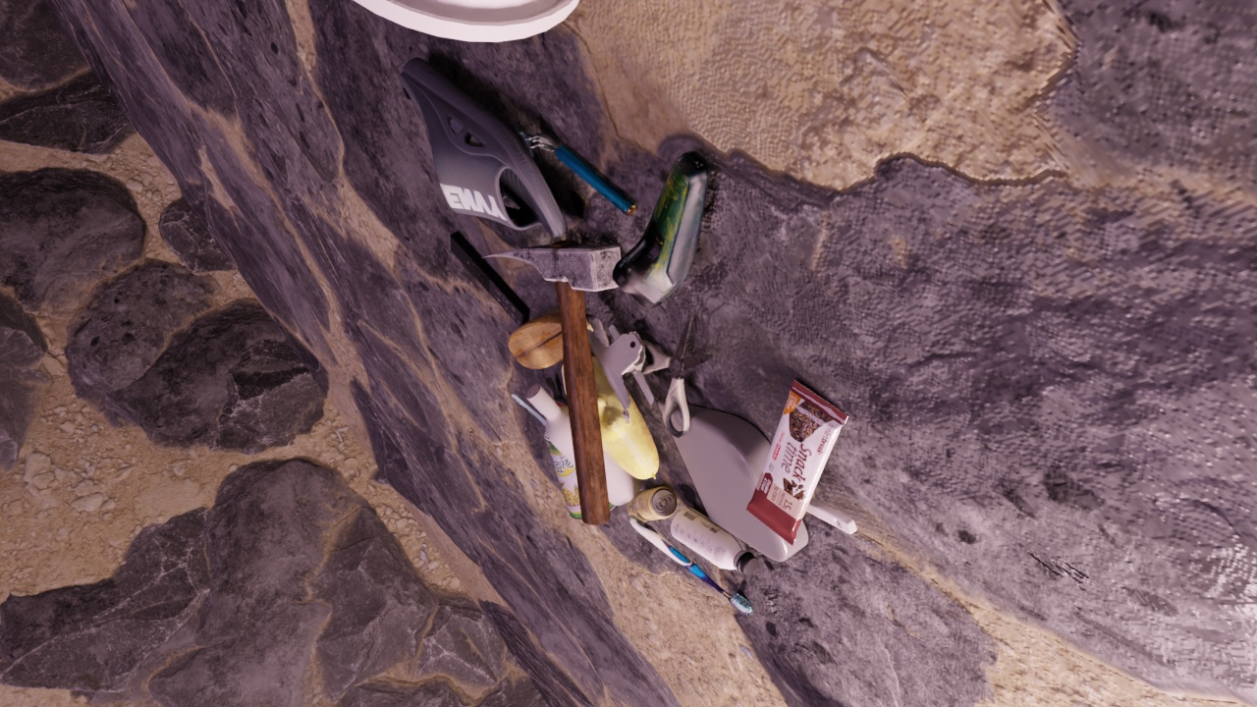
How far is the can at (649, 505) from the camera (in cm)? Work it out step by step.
Opposite edges: (626, 509), (678, 499)
Real span across the line of sight ~ 6.5 cm
Apparent span = sqrt((678 - 626)**2 + (509 - 499)**2) = 53 px
Focal length ~ 900 px
Distance = focal length * real span / apparent span = 900 * 6.5 / 53 = 110.4 cm
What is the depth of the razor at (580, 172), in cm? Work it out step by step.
Opposite edges: (521, 129), (636, 208)
Real span across the line of sight ~ 12.7 cm
Apparent span = sqrt((636 - 521)**2 + (208 - 129)**2) = 140 px
Distance = focal length * real span / apparent span = 900 * 12.7 / 140 = 81.6 cm
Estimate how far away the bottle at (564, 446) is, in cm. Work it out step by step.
Opposite edges: (533, 386), (582, 518)
Real span across the line of sight ~ 16.8 cm
Apparent span = sqrt((582 - 533)**2 + (518 - 386)**2) = 141 px
Distance = focal length * real span / apparent span = 900 * 16.8 / 141 = 107.2 cm
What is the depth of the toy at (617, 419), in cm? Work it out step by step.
Opposite edges: (593, 358), (646, 480)
Real span across the line of sight ~ 15.1 cm
Apparent span = sqrt((646 - 593)**2 + (480 - 358)**2) = 133 px
Distance = focal length * real span / apparent span = 900 * 15.1 / 133 = 102.2 cm
